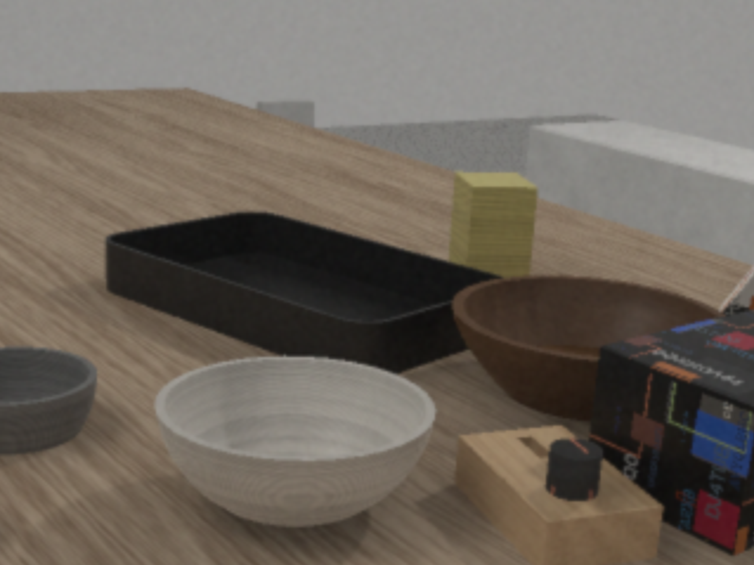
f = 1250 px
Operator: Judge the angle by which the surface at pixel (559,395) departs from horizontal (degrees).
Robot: 51
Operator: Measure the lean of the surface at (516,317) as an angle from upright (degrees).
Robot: 35
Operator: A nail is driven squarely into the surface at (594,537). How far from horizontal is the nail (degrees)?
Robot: 0
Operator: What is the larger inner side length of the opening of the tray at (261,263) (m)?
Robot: 0.19
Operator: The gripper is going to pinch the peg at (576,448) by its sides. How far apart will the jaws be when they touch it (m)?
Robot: 0.02
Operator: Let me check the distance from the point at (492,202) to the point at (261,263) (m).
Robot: 0.14
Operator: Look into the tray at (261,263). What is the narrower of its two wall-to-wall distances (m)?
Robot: 0.11
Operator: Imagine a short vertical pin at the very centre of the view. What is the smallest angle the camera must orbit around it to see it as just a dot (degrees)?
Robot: 74
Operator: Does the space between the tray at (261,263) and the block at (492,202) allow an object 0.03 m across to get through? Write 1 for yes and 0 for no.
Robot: 1
